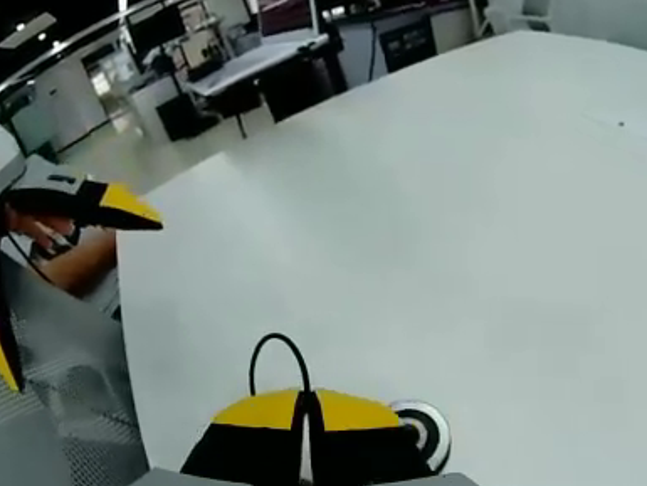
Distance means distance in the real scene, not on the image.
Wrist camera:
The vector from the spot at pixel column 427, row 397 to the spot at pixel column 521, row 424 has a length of 2.2 inches.
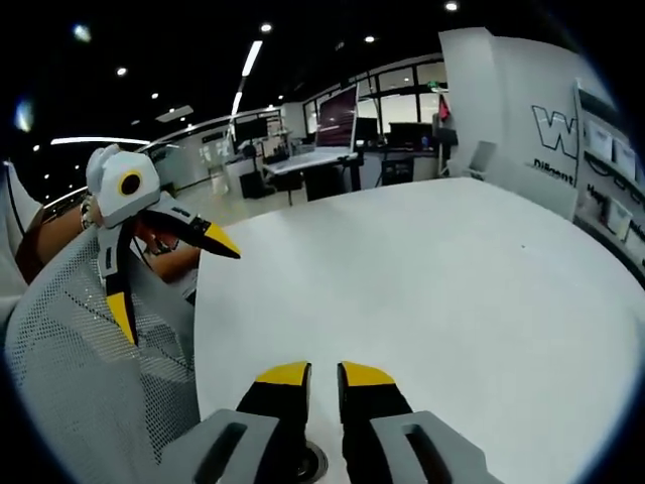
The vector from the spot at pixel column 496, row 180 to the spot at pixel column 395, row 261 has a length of 69.4 inches.
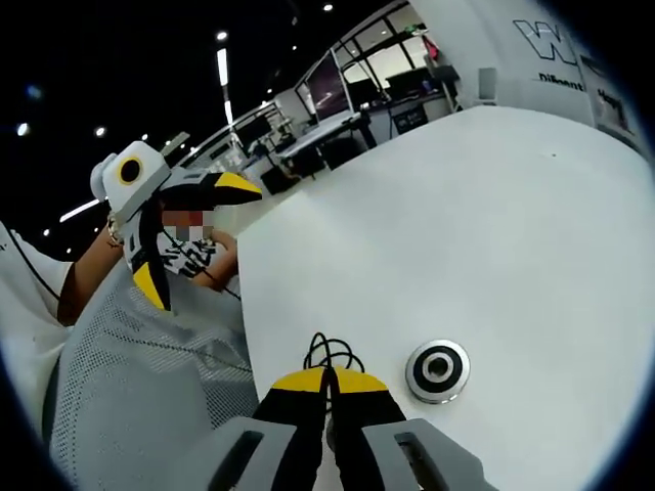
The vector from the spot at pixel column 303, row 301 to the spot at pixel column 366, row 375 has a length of 5.9 inches.
